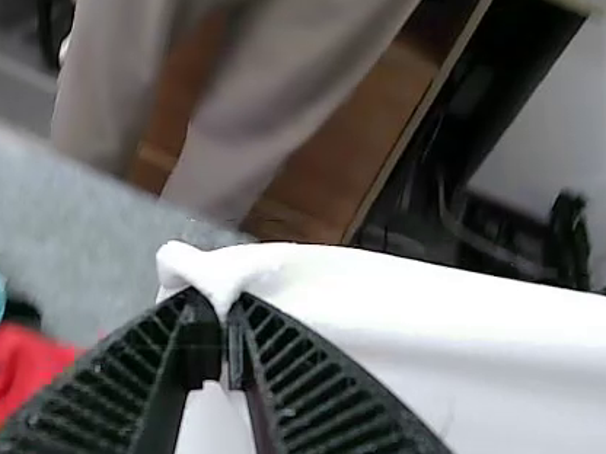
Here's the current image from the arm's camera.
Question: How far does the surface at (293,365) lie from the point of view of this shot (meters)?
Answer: Approx. 0.105 m

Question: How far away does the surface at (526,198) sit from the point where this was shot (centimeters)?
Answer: Approx. 123.7 cm

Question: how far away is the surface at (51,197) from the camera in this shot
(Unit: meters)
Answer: Approx. 0.446 m

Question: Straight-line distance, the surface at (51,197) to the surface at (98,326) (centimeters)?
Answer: Approx. 11.2 cm

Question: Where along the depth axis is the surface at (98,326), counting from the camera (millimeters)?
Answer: Approx. 387 mm

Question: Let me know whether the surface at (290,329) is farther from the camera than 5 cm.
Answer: Yes

